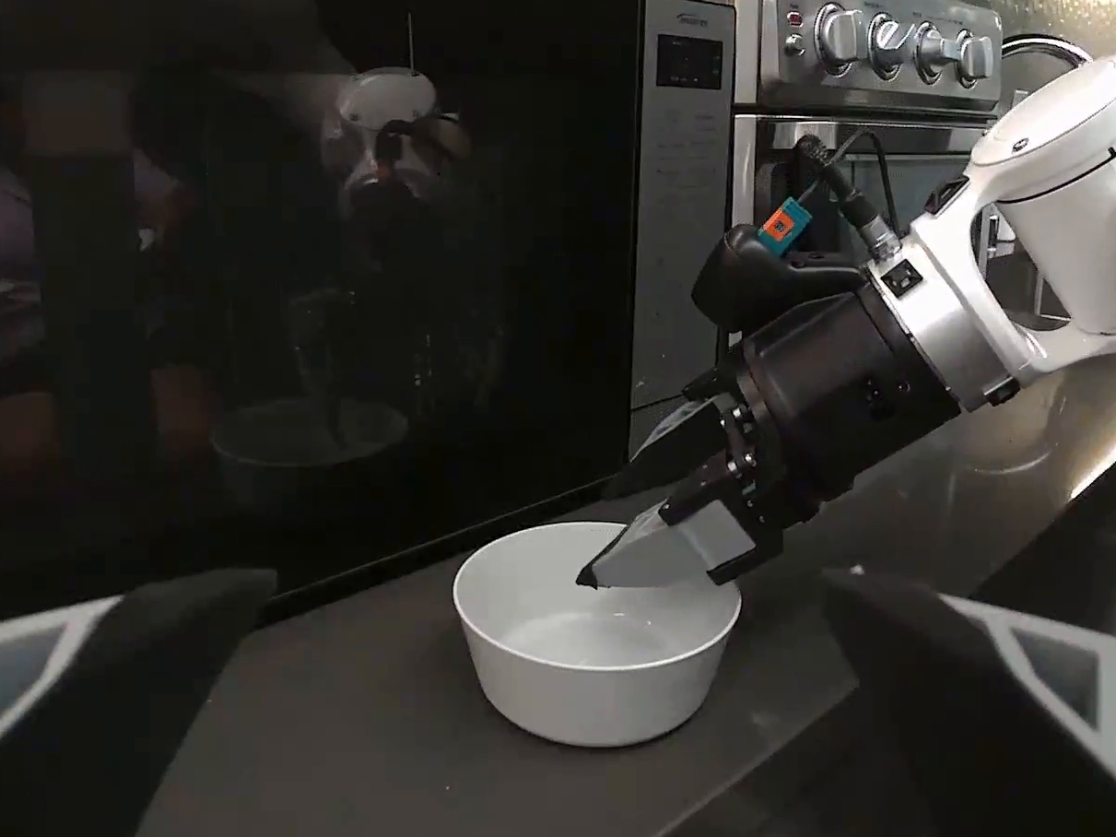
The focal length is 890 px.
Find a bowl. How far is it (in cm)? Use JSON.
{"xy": [584, 672], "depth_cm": 32.1}
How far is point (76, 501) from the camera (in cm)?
34.1
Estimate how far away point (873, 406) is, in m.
0.347
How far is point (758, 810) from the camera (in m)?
0.339
